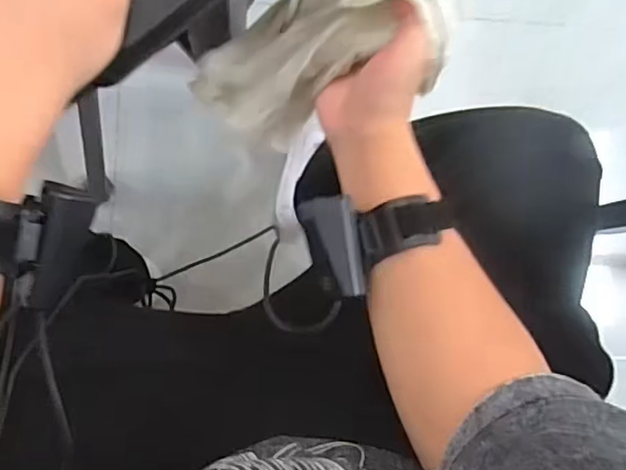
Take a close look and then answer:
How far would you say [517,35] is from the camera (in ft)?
4.228

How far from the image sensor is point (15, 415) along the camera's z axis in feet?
1.370

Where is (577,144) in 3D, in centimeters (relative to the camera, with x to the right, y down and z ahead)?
(23.6, -8.3, 55.4)

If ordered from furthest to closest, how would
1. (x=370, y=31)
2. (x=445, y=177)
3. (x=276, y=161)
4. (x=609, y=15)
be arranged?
(x=609, y=15) > (x=276, y=161) > (x=445, y=177) > (x=370, y=31)

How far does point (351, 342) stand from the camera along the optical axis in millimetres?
462

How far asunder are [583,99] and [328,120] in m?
1.004

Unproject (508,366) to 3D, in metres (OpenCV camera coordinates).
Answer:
(0.117, 0.079, 0.369)

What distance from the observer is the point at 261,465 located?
33.8 centimetres

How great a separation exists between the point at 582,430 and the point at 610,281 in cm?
126.2

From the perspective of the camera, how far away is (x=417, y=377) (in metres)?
0.387

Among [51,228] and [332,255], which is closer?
[51,228]

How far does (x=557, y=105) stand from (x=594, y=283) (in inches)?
18.71

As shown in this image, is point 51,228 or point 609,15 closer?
point 51,228

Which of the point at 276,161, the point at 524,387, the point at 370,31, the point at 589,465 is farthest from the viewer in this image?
the point at 276,161

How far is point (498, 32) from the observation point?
51.53 inches

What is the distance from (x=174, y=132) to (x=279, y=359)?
58.1cm

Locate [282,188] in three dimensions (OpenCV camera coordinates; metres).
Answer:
(-0.052, -0.076, 0.943)

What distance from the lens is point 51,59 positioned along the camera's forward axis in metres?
0.268

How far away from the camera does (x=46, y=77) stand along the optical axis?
26.8 centimetres

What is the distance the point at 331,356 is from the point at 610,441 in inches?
7.84

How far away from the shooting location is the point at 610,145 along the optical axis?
4.104ft

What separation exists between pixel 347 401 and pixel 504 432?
0.141 metres
